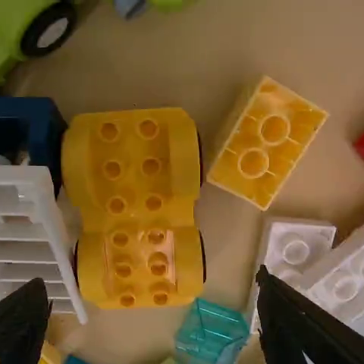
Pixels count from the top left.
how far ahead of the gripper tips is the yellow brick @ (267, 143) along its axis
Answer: 50mm
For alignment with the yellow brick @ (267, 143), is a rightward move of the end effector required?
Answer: Yes
